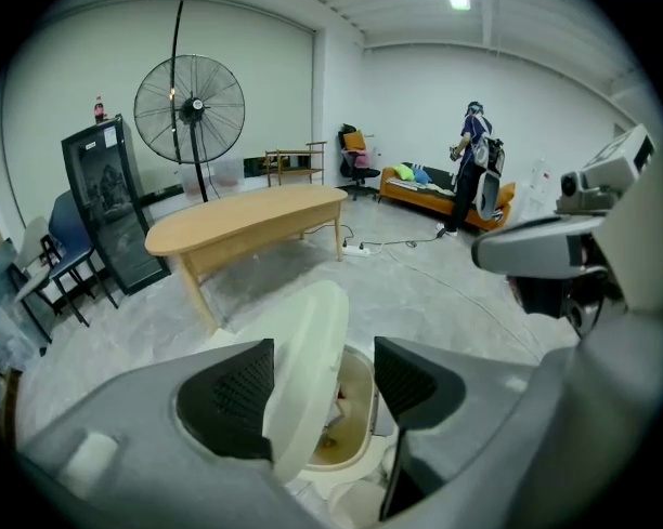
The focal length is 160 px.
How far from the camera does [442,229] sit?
5.213ft

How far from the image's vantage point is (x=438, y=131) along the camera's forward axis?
69.07 inches

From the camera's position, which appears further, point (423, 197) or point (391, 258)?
point (423, 197)

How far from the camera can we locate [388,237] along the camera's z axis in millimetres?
1474

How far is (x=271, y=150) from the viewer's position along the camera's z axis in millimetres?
1694

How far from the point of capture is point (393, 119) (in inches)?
78.75

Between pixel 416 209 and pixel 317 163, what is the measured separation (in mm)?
1637

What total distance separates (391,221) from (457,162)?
1527mm

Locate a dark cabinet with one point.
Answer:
[107,201]

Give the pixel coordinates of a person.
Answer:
(470,166)

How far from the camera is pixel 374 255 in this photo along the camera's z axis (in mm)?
1211

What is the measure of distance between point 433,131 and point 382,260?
2.346m

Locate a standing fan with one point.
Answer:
(189, 98)

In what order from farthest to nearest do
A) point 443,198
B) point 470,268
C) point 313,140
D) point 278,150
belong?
point 313,140 → point 443,198 → point 278,150 → point 470,268

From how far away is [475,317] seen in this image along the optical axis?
2.519ft

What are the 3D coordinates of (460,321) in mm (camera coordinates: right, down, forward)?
(716, 321, 751)

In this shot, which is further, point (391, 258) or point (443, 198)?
point (443, 198)

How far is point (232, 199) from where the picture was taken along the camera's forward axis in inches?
29.40

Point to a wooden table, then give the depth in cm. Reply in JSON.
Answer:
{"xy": [249, 217], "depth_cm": 53.5}

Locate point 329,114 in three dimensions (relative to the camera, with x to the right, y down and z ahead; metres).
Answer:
(-0.007, -2.120, 1.801)

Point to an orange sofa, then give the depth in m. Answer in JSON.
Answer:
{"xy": [439, 189], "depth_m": 1.817}

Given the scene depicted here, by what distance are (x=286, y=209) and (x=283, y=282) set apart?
0.465 meters
